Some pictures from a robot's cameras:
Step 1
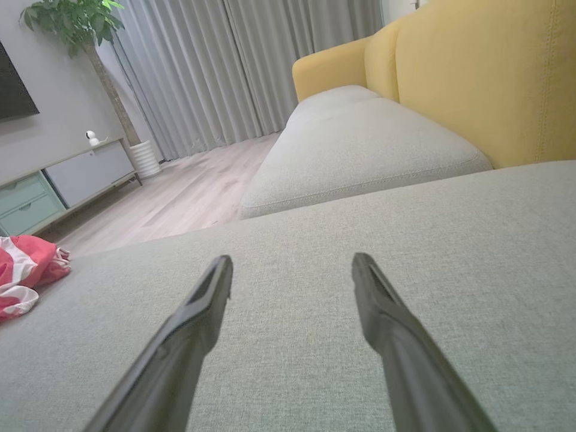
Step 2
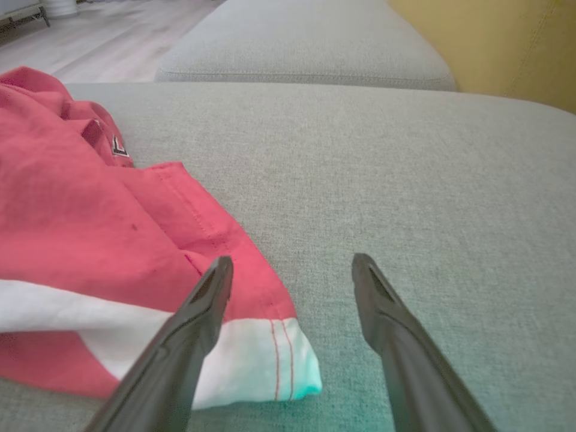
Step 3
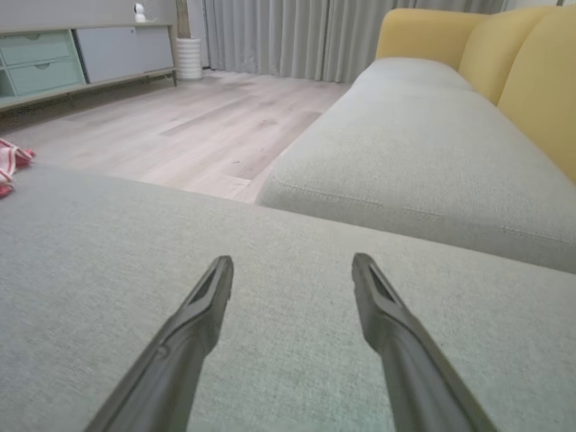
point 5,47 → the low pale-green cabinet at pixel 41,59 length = 0.20 m
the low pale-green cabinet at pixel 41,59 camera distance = 1.74 m
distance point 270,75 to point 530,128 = 3.32 m
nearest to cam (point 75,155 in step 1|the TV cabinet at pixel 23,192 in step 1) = the TV cabinet at pixel 23,192 in step 1
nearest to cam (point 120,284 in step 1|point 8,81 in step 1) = point 120,284 in step 1
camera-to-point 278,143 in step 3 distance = 1.65 m
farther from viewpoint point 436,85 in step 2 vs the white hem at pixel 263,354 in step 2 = point 436,85 in step 2
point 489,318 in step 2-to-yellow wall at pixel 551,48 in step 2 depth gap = 0.28 m
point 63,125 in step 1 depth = 2.75 m
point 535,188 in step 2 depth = 0.21 m
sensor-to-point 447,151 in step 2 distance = 0.24 m
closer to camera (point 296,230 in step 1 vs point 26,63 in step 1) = point 296,230 in step 1
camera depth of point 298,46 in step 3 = 3.46 m
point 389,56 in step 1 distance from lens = 1.55 m
